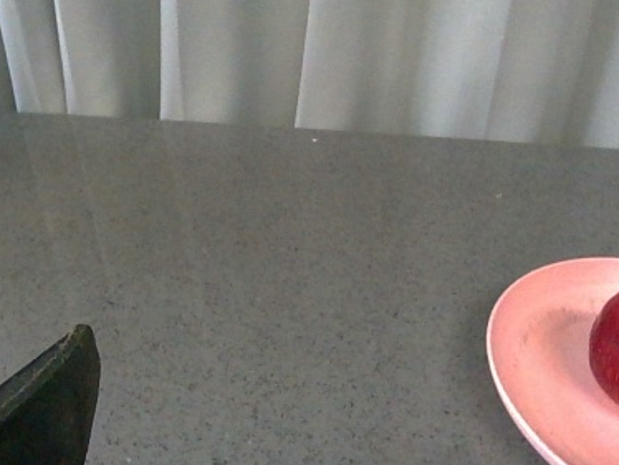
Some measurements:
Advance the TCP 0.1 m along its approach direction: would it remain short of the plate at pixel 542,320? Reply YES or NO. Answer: YES
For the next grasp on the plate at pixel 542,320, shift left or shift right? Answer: right
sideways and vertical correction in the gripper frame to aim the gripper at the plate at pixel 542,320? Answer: right: 0.162 m and down: 0.223 m
